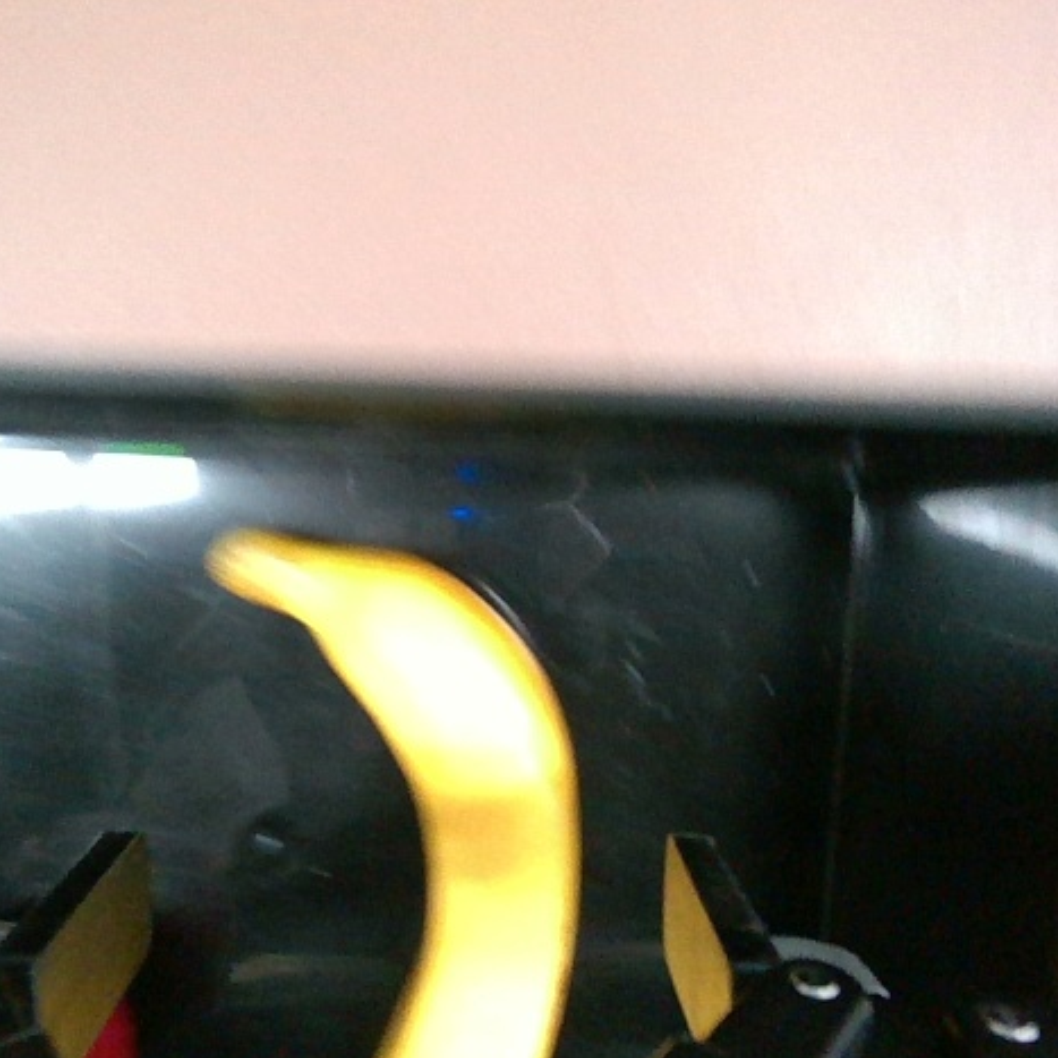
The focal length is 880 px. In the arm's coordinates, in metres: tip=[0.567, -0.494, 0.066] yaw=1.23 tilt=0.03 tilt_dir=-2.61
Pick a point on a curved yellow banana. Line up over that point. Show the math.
Curved yellow banana: pixel (463, 705)
Where the gripper would land: (420, 820)
Offset right in the picture: about 0.011 m
Offset up in the picture: about 0.026 m
Picture right, in the arm's axes = (cos(yaw), sin(yaw)) = (cos(1.23), sin(1.23)) = (0.334, 0.942)
Picture up, in the arm's axes = (-sin(yaw), cos(yaw)) = (-0.942, 0.334)
Move = offset right * picture right + offset up * picture up = 0.011 * (0.334, 0.942) + 0.026 * (-0.942, 0.334) = (-0.021, 0.019) m
New position = tip + move = (0.567, -0.494) + (-0.021, 0.019) = (0.546, -0.475) m
Distance to move = sqrt((-0.021)^2 + 0.019^2) = 0.028 m
Lined up before moving (within 0.02 m)? 0.028 >= 0.02, so no
